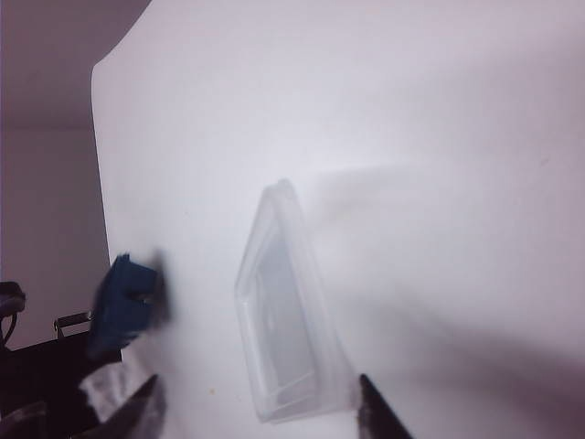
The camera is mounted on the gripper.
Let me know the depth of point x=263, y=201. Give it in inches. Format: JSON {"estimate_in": 7.9}
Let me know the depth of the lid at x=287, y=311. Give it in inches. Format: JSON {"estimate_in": 7.6}
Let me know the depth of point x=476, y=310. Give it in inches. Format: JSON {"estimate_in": 4.4}
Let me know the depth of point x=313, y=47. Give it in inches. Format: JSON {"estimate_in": 6.2}
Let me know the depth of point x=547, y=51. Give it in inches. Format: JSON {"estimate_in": 3.6}
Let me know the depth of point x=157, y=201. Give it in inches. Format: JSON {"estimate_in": 14.0}
